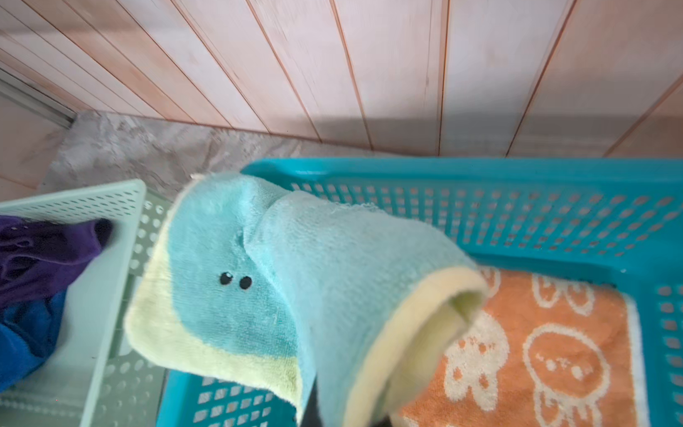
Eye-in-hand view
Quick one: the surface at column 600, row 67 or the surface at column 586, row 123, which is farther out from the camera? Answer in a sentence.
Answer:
Out of the surface at column 586, row 123 and the surface at column 600, row 67, the one further from the camera is the surface at column 586, row 123.
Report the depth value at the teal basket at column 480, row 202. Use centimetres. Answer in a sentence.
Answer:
From the lens, the teal basket at column 480, row 202 is about 19 centimetres away.
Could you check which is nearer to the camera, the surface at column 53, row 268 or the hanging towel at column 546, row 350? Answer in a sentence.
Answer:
Out of the surface at column 53, row 268 and the hanging towel at column 546, row 350, closest to the camera is the hanging towel at column 546, row 350.
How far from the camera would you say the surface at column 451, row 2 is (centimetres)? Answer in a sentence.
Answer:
In camera coordinates, the surface at column 451, row 2 has a depth of 16 centimetres.
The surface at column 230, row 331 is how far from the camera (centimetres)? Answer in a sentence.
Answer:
The surface at column 230, row 331 is at a depth of 16 centimetres.
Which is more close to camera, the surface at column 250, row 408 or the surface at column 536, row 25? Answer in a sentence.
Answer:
When the surface at column 250, row 408 and the surface at column 536, row 25 are compared by distance to the camera, the closer is the surface at column 536, row 25.
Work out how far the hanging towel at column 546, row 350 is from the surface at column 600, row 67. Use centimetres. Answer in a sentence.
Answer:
The hanging towel at column 546, row 350 and the surface at column 600, row 67 are 18 centimetres apart.
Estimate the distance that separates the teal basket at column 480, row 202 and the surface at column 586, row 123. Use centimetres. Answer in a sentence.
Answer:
The straight-line distance between the teal basket at column 480, row 202 and the surface at column 586, row 123 is 11 centimetres.
